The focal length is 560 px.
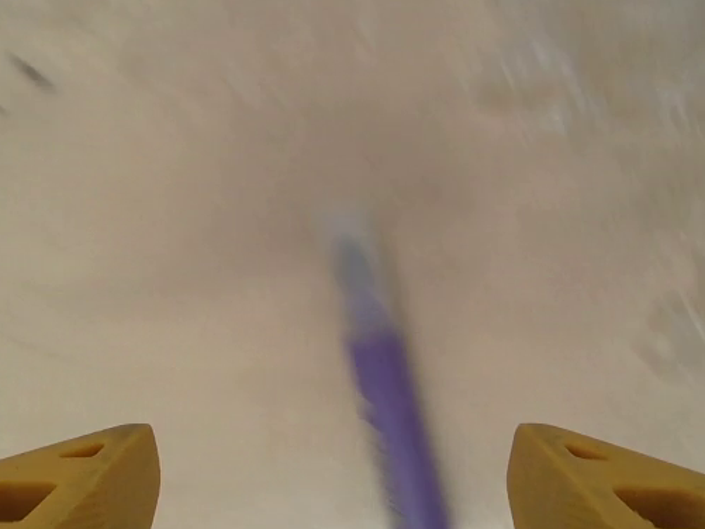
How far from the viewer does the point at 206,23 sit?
160 millimetres

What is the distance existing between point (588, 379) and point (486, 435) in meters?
0.03

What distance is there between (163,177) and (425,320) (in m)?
0.09

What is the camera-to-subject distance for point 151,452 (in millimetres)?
91

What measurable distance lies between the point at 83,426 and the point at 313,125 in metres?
0.12

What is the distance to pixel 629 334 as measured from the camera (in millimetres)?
151

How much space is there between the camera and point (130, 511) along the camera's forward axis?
83mm

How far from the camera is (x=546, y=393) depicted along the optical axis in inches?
6.03

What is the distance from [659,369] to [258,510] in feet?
0.39

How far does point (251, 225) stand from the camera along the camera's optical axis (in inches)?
6.31

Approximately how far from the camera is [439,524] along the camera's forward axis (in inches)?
6.07

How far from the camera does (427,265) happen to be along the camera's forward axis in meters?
0.16

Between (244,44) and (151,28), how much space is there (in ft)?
0.10

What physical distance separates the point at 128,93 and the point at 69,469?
4.86 inches

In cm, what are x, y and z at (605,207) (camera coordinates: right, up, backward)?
(6.8, 1.5, -15.1)

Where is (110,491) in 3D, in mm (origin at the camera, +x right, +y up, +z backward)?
(-34, -32, -76)

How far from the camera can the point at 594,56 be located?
150mm

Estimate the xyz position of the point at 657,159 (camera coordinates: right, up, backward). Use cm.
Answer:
(8.1, 2.8, -14.9)
